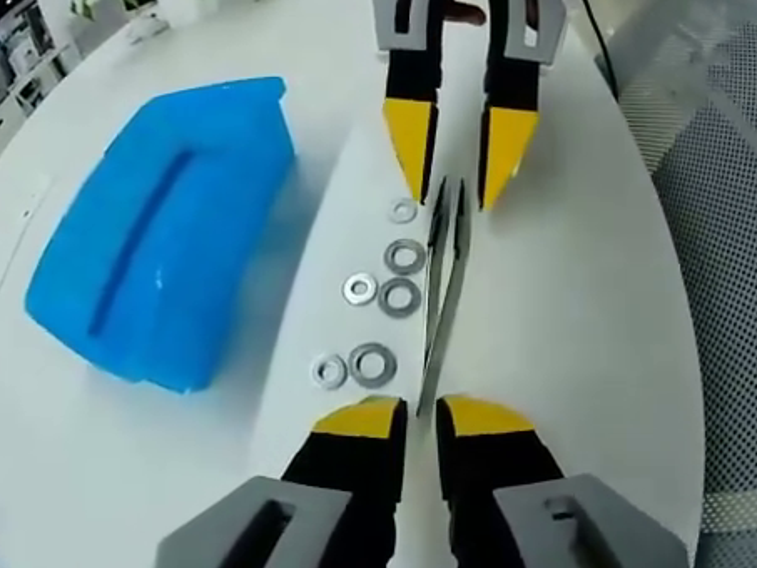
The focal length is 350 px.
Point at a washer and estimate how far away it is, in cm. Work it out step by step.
Pixel: (400, 296)
Opposite edges: (387, 280), (410, 315)
Size in the image = √((410 - 387)² + (315 - 280)²) = 42 px
Physical size ≈ 1.9 cm
Depth = focal length · physical size / size in the image = 350 · 1.9 / 42 = 15.8 cm
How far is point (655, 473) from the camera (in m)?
0.100
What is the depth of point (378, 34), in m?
0.129
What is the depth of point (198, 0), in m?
0.424
